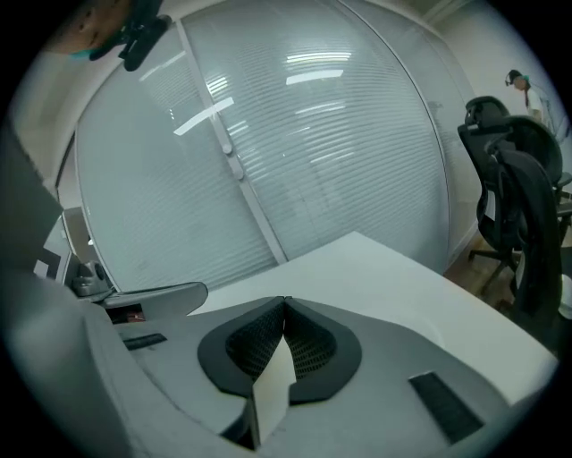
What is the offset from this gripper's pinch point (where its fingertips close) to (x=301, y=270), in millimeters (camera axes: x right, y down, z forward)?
(51, 71, 270)

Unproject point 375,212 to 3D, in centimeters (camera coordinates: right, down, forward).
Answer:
(39.1, -6.6, 52.2)

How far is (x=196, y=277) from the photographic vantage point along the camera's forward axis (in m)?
0.515

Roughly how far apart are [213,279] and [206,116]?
0.653m

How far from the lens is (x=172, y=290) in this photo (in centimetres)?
9.2

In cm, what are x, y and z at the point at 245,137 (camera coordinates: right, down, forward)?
(-14.2, -31.5, 40.6)

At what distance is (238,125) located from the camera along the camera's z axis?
1.286 ft

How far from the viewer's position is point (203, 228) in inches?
18.44

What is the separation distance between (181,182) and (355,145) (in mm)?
681

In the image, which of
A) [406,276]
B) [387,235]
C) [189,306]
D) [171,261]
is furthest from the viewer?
[387,235]

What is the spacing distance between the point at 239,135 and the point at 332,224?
0.482 metres

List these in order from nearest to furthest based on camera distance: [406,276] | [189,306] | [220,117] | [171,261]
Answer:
[189,306] < [406,276] < [220,117] < [171,261]

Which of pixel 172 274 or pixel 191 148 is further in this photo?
pixel 172 274

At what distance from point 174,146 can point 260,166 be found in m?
0.356

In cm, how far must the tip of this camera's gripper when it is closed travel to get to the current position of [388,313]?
19.0

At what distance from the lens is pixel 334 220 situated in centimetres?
51.6

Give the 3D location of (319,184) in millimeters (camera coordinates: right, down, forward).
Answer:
(123, -159, 477)

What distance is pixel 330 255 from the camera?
385 millimetres

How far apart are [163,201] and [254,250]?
0.429 metres

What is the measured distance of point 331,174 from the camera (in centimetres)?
47.1

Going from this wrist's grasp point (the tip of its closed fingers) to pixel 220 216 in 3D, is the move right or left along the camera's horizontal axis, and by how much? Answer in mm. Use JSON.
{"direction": "left", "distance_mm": 236}

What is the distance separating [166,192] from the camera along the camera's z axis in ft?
1.371

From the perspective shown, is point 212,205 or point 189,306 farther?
point 212,205

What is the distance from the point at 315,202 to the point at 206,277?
0.557m

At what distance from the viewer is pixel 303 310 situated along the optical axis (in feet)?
0.286

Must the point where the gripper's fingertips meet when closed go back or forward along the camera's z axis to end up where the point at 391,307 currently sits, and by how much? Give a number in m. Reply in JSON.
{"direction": "forward", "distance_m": 0.058}
